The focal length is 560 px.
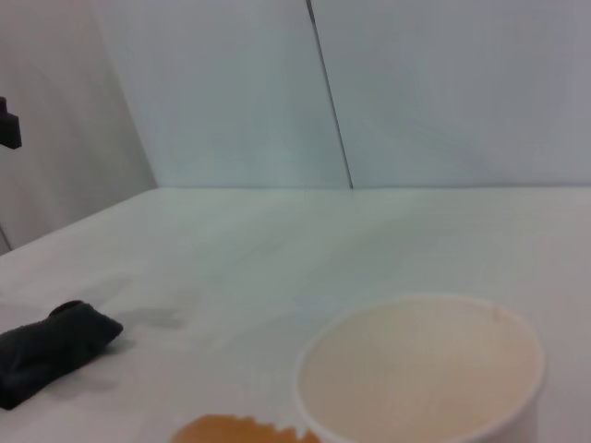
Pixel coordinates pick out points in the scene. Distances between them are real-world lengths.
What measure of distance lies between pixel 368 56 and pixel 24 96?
116.5 cm

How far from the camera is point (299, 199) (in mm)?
627

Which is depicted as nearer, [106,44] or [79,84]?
[106,44]

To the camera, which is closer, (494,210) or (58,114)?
(494,210)

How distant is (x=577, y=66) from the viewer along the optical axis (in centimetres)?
41.7

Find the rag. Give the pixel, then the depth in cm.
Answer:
[49,347], 37.2 cm

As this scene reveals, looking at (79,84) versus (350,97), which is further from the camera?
(79,84)

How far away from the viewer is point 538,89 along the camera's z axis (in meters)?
0.441

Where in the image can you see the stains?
(238, 430)

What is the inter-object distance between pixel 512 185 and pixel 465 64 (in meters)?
0.113

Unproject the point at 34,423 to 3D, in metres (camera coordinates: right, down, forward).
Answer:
(-0.157, 0.118, 0.333)

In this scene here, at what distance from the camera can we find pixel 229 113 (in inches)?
27.06

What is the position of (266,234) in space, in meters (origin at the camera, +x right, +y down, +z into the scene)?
(-0.034, 0.012, 0.547)

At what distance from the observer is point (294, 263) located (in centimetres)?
46.3

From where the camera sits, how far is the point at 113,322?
38.6cm

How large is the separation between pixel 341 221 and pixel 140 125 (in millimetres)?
427

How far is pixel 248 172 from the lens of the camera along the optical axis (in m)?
0.710

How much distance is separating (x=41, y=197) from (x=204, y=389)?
4.769 feet

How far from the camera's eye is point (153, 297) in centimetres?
47.1
